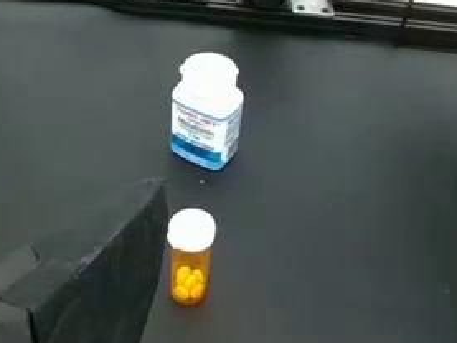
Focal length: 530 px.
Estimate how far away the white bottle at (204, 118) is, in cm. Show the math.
Actual span ≈ 9.0 cm
Endpoints: (198, 164), (213, 53)
Span in the image = √((213 - 198)² + (164 - 53)²) = 112 px
Depth = focal length × actual span / span in the image = 530 × 9.0 / 112 = 42.6 cm
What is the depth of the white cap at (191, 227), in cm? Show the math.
Actual span ≈ 2.5 cm
Endpoints: (191, 208), (191, 251)
Span in the image = 251 - 208 = 43 px
Depth = focal length × actual span / span in the image = 530 × 2.5 / 43 = 30.8 cm
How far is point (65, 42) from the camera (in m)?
0.540
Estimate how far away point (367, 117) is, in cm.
51.1
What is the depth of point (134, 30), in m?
0.575
